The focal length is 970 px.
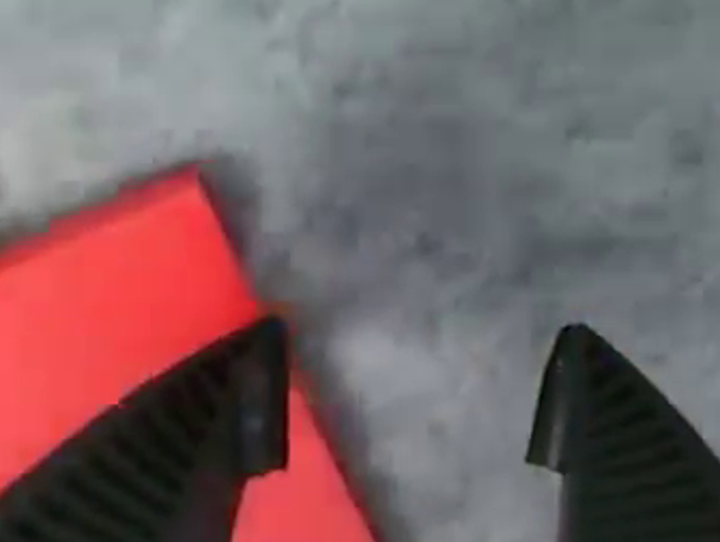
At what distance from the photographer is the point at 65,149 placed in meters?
0.11

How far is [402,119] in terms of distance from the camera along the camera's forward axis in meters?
0.10

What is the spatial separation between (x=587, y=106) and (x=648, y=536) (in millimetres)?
43

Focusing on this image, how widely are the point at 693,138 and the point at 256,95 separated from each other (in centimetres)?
4.7

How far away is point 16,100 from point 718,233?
8.0 cm

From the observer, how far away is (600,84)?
0.10 m

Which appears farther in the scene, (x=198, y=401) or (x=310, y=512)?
(x=310, y=512)

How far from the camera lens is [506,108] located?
105mm

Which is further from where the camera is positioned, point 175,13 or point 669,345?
point 669,345

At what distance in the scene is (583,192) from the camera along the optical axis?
0.360 ft

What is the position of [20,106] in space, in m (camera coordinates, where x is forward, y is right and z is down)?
(0.105, -0.038, -0.018)

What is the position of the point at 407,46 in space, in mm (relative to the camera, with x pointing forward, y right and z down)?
(101, 5, -24)

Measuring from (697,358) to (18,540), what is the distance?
3.13 inches

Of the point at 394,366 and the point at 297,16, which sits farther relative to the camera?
the point at 394,366

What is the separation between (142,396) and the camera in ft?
0.35

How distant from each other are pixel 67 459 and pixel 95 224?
0.03 m

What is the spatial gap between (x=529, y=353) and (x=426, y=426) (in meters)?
0.02

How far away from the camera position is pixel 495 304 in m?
0.12

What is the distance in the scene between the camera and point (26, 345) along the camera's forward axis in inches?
4.48

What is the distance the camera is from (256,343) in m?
0.12

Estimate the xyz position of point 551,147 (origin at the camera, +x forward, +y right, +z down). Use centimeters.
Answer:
(10.7, 2.1, -1.4)
